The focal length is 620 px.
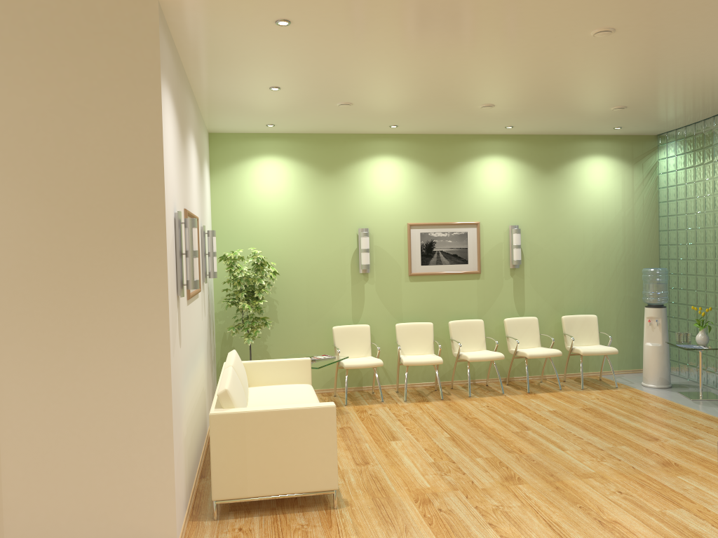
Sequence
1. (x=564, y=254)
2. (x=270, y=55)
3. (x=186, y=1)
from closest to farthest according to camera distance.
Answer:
(x=186, y=1) < (x=270, y=55) < (x=564, y=254)

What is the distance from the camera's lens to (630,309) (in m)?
8.75

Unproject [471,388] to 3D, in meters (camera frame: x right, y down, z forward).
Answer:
(1.46, 1.56, 8.09)

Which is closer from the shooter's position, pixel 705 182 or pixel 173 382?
pixel 173 382

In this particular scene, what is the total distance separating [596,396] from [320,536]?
4.67m

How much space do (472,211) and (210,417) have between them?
5153 mm

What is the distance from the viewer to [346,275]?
8.08m

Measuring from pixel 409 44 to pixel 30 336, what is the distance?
3247 mm

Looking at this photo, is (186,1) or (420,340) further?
(420,340)

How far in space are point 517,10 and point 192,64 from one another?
2.55 metres

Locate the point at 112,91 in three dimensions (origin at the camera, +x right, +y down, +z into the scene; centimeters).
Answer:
(-146, -105, 367)

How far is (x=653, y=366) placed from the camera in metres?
7.84

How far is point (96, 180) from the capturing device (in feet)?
12.0

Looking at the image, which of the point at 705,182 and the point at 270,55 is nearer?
the point at 270,55

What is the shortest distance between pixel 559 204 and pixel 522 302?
4.76ft

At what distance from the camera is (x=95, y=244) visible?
3.68 meters

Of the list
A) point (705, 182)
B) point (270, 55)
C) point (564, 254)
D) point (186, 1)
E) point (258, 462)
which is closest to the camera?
point (186, 1)

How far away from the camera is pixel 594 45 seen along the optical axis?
187 inches

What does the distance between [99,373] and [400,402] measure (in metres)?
4.38

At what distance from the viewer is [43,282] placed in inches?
143

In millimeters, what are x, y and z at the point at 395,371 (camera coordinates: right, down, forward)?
(477, 1356, 8211)

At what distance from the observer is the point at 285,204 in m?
7.92

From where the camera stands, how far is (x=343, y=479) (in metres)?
4.96
